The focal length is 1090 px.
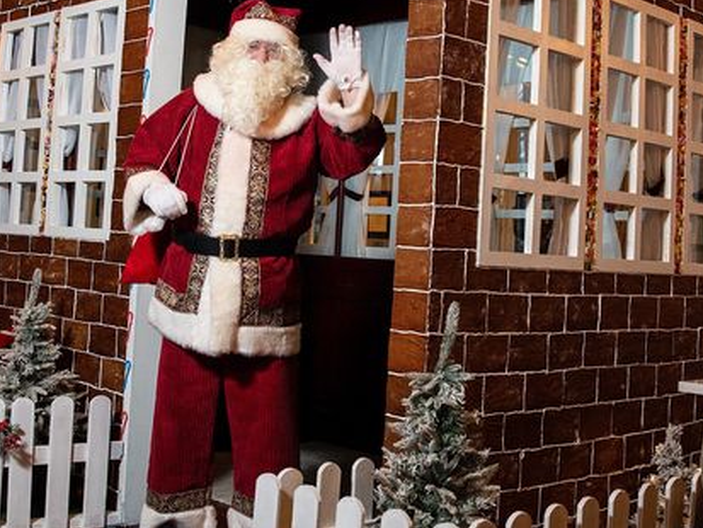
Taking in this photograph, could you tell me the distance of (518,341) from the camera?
3463 millimetres

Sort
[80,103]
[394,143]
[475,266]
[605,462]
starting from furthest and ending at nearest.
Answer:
[394,143], [80,103], [605,462], [475,266]

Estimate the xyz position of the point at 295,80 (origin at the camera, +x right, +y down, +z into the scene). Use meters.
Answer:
(-0.19, -0.62, 3.65)

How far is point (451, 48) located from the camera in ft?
10.3

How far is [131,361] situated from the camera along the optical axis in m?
4.26

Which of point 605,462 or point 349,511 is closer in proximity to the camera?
point 349,511

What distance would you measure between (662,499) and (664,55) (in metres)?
1.68

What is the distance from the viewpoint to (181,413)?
3.66m

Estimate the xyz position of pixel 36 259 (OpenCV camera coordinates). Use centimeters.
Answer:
(-141, -2, 486)

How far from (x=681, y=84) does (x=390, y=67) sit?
276 centimetres

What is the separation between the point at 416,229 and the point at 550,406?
858 millimetres

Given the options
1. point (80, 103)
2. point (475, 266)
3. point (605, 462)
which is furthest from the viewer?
point (80, 103)

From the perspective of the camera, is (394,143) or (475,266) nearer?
(475,266)

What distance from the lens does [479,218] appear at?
327cm

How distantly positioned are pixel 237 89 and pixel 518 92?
36.2 inches

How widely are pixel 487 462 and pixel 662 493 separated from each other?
60cm

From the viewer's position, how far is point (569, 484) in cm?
371

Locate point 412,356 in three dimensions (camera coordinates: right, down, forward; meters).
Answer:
(0.17, 0.26, 3.12)

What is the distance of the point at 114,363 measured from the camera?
4.34m

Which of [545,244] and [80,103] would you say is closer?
[545,244]

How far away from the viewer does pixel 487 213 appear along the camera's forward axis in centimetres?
329

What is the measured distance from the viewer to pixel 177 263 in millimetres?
3648

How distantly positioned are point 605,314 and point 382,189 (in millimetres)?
3017
